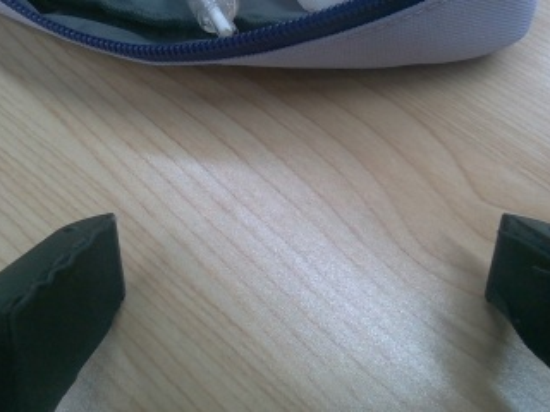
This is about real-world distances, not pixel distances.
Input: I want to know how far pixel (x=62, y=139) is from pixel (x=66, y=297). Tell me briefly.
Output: The distance of pixel (x=62, y=139) from pixel (x=66, y=297) is about 7.4 cm.
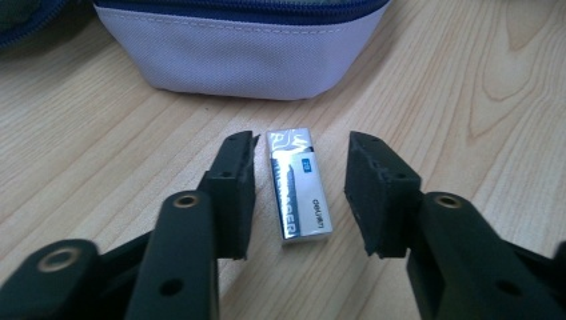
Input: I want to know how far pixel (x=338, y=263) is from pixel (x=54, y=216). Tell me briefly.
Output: The distance of pixel (x=338, y=263) from pixel (x=54, y=216) is about 10.7 cm.
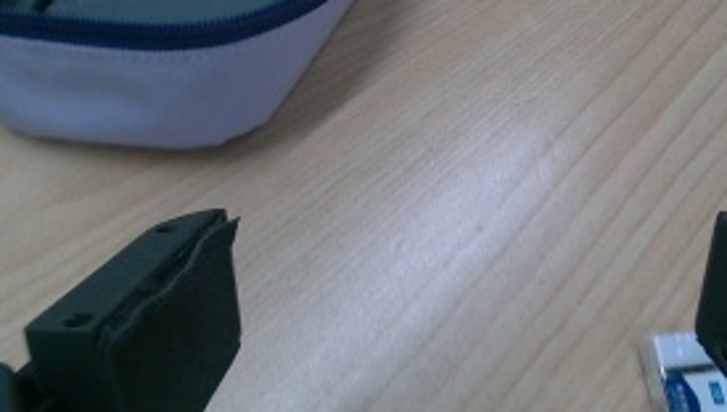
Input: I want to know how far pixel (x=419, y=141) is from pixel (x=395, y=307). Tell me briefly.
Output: The distance of pixel (x=419, y=141) from pixel (x=395, y=307) is about 6.0 cm.
